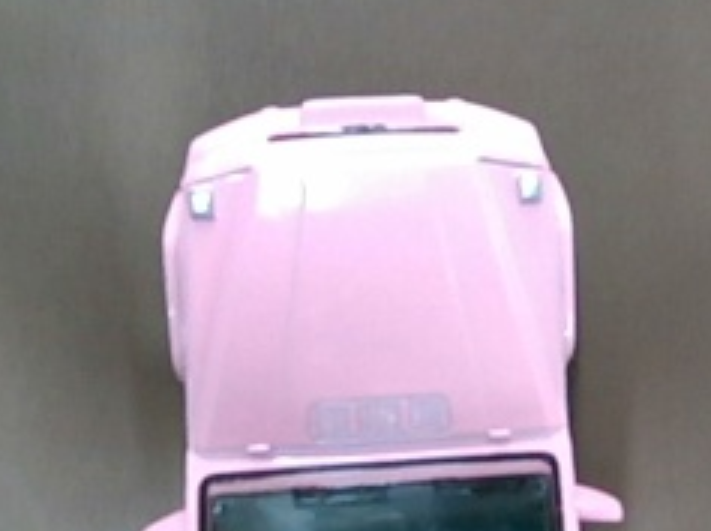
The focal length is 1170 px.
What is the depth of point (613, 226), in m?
0.171
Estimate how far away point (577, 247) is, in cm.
17.1
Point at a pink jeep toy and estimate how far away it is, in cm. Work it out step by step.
Location: (370, 247)
Edge pixels: (173, 355), (574, 326)
Span in pixels = sqrt((574 - 173)^2 + (355 - 326)^2) = 402 px
Actual span: about 4.9 cm
Distance = focal length * actual span / span in pixels = 1170 * 4.9 / 402 = 14.3 cm
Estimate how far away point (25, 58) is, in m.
0.160
